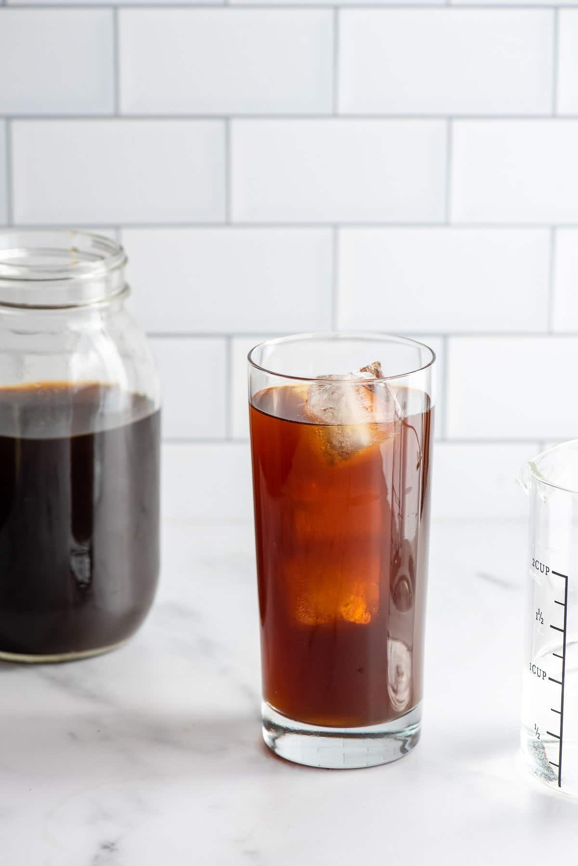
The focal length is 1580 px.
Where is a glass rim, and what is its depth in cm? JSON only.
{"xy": [340, 336], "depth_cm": 60.2}
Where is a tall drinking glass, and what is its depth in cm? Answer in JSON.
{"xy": [342, 541], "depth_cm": 54.9}
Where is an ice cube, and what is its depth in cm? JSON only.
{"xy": [353, 410], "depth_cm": 54.1}
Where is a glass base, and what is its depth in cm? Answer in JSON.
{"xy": [340, 741], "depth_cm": 57.3}
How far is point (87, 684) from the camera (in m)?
0.638
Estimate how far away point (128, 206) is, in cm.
79.6
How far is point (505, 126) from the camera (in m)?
0.784
